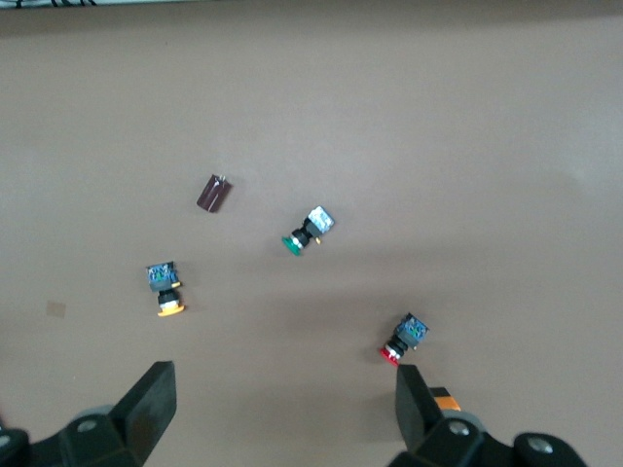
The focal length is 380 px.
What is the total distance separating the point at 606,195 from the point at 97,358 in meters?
0.837

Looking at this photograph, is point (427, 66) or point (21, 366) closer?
point (427, 66)

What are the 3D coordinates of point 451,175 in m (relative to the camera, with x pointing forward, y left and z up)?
(0.568, -0.207, 0.090)

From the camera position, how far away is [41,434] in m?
0.616

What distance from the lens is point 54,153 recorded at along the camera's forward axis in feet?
1.884

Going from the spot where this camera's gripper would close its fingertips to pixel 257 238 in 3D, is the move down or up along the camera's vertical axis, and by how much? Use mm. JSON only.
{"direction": "up", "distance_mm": 54}

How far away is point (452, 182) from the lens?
1.868ft

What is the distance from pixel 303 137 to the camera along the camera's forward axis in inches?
22.30

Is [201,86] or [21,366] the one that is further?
[21,366]

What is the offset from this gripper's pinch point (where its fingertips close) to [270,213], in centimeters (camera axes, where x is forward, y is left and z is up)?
(41.4, 5.6, 9.3)

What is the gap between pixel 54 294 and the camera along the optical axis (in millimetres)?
595

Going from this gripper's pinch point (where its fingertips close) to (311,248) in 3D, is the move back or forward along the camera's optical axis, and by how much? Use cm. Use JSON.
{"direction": "forward", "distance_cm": 41.8}

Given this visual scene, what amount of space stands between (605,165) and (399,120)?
321 millimetres

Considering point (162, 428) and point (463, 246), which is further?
point (463, 246)

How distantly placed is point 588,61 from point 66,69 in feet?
2.552

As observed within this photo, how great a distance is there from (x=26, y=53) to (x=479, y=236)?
739 mm

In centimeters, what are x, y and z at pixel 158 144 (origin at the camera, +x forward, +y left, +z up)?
(57.1, 23.7, 13.8)

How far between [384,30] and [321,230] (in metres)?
0.308

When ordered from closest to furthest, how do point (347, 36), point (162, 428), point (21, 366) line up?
point (162, 428), point (347, 36), point (21, 366)

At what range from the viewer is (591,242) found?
1.884 ft

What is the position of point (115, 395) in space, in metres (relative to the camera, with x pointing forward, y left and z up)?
(0.608, 0.324, -0.262)

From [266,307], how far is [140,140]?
32.1 cm

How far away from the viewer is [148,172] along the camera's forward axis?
575mm

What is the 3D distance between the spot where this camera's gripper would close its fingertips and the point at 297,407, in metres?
0.492

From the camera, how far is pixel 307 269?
1.918 feet

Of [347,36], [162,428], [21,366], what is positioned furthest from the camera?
[21,366]

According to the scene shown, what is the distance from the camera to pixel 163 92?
22.19 inches
